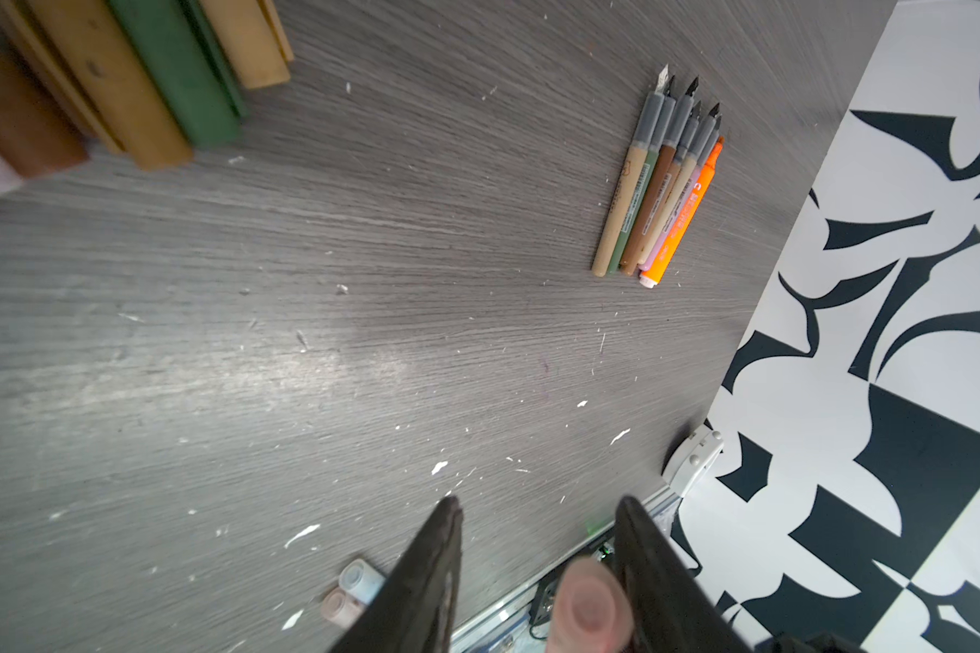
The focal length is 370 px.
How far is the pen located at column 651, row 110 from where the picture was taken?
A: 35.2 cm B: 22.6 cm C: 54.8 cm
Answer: B
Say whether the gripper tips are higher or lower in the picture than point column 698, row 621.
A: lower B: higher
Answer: B
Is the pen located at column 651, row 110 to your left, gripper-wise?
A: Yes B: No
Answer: B
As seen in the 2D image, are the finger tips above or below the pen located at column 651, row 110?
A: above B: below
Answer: B
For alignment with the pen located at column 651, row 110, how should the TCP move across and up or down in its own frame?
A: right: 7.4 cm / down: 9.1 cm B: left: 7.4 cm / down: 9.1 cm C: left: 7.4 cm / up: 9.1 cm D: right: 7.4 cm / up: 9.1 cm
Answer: D
